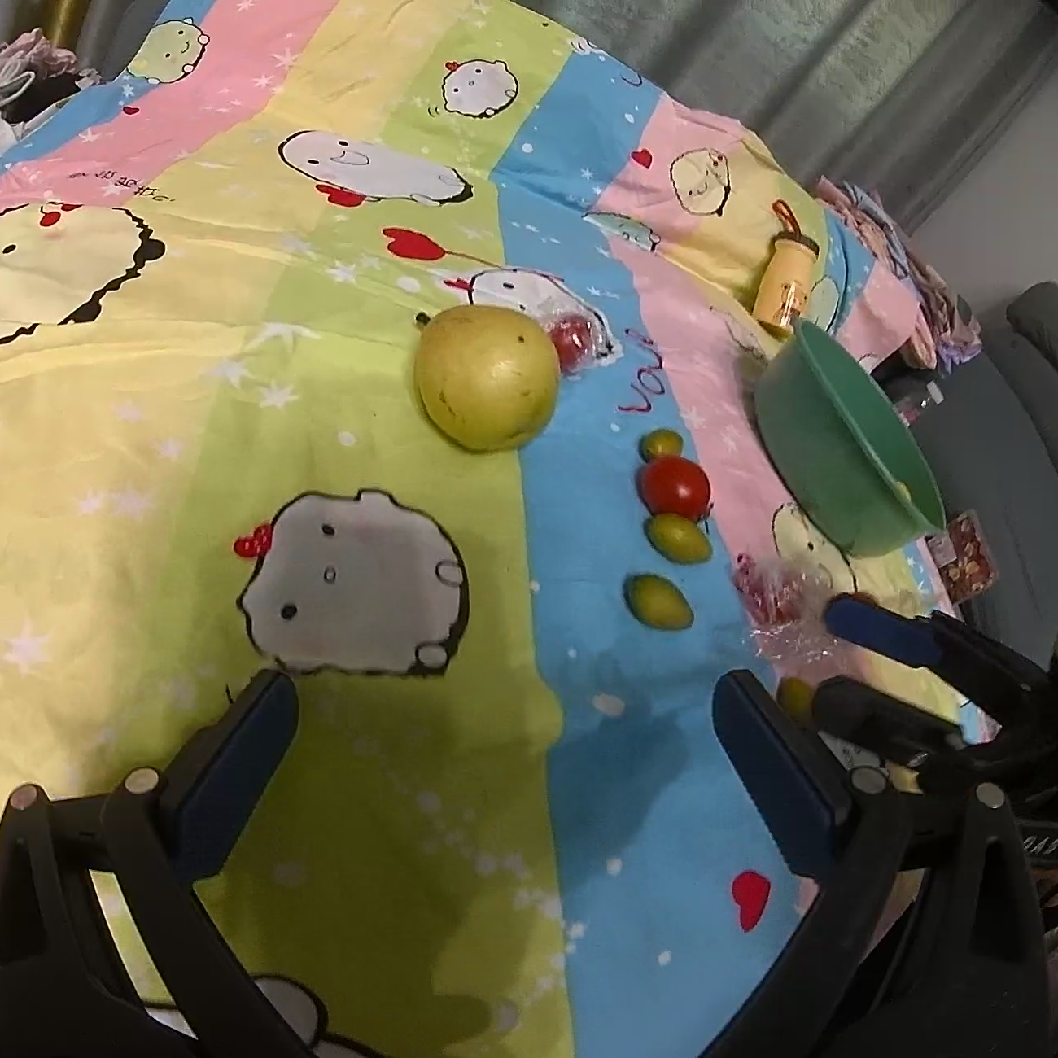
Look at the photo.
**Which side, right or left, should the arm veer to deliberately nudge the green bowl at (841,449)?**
right

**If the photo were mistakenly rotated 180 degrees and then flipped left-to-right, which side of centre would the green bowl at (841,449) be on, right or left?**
right

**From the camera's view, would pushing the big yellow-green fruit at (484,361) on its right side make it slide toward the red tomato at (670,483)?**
no

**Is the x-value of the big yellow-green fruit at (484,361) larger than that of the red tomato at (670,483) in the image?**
no

